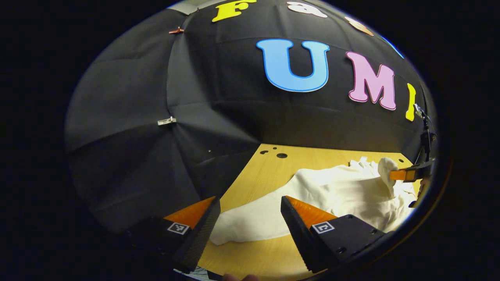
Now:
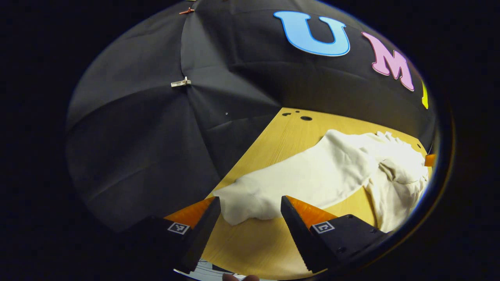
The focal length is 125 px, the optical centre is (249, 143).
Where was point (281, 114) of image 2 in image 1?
[259, 152]
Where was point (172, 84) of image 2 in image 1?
[158, 122]
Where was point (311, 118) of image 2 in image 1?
[286, 155]
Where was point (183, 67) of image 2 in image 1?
[169, 103]
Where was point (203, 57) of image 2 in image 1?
[188, 94]
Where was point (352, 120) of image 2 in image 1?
[328, 150]
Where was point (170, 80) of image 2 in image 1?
[157, 117]
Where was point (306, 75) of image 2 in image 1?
[282, 113]
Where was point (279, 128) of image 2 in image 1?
[256, 168]
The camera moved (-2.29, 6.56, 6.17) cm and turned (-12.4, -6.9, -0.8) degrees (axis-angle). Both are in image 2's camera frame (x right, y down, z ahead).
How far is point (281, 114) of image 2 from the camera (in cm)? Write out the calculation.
Match in image 1: (259, 152)
Lens distortion: too large to triangulate
Depth ≈ 56.5 cm
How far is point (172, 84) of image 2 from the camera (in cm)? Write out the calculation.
Match in image 1: (158, 122)
Lens distortion: too large to triangulate
Depth ≈ 38.2 cm
